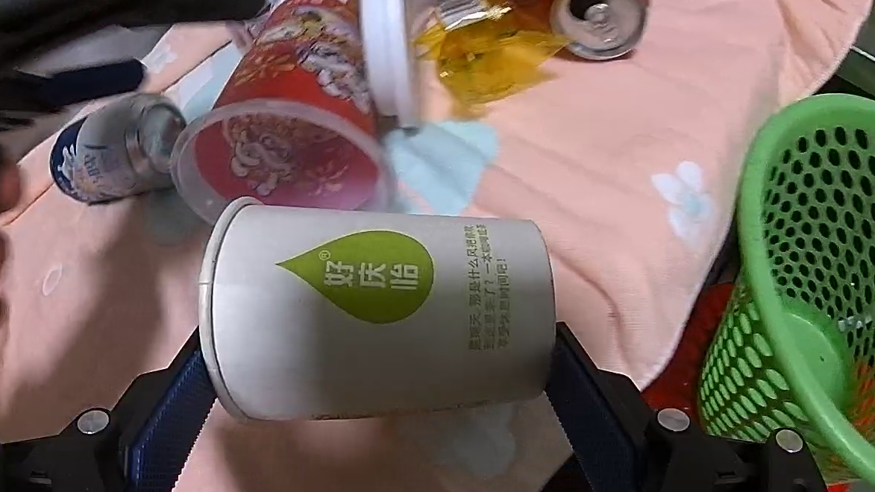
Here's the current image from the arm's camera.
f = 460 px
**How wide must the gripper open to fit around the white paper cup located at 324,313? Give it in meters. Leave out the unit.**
0.049

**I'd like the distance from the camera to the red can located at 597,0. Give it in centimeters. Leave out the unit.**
20.6

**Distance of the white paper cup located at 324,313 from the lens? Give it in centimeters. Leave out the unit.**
9.7

